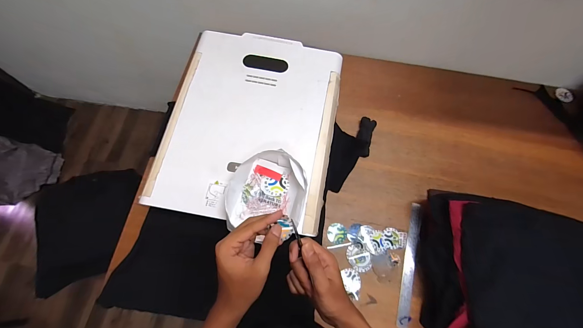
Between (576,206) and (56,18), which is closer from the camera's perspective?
(576,206)

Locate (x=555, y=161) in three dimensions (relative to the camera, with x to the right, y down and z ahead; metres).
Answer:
(0.837, -0.009, 0.826)

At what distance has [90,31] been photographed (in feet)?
5.33

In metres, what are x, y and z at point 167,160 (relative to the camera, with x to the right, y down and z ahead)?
(-0.292, -0.008, 0.611)

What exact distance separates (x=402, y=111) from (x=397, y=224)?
1.260 feet

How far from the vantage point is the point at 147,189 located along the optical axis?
58.9 centimetres

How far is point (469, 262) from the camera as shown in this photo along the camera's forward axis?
0.57 m

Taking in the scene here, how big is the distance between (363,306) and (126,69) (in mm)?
1961

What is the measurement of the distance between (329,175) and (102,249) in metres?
0.99

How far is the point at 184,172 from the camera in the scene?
60.2cm

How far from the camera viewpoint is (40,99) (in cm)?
173.7

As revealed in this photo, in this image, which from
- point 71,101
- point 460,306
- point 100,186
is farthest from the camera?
point 71,101

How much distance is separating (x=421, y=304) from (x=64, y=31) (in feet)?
7.50

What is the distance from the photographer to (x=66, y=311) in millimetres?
1326

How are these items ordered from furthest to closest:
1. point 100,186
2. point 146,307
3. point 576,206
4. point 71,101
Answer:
1. point 71,101
2. point 100,186
3. point 576,206
4. point 146,307

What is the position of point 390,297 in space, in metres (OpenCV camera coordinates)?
(0.257, 0.347, 0.678)

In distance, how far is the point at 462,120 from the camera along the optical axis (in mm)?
875

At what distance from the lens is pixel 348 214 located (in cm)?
75.2

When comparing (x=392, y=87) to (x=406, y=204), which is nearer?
(x=406, y=204)

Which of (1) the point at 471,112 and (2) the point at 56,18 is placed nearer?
(1) the point at 471,112

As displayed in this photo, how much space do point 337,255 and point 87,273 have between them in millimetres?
985

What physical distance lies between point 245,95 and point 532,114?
0.95 m

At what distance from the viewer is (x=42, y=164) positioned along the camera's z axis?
1556 millimetres
